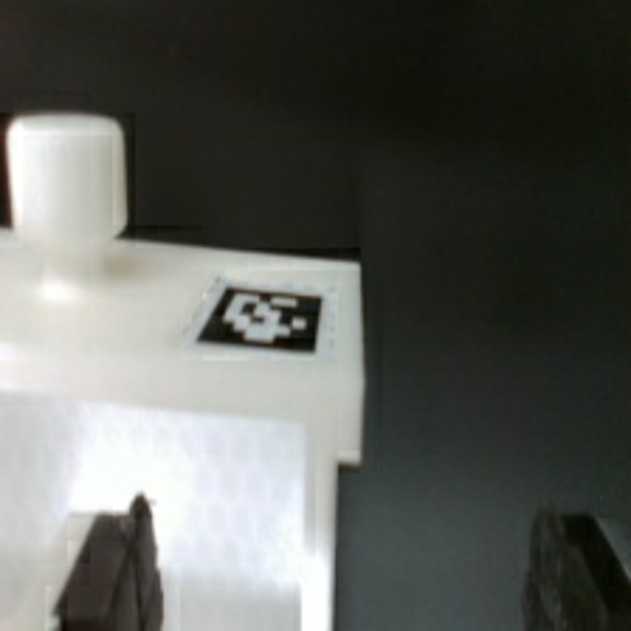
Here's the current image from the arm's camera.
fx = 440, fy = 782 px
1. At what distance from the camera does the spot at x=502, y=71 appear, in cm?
10.5 cm
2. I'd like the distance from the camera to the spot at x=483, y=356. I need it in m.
0.115 m
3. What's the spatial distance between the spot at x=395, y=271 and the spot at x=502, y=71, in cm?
3.6 cm
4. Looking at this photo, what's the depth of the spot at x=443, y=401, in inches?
4.6 in
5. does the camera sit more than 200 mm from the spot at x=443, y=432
no
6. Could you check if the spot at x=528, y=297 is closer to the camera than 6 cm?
no
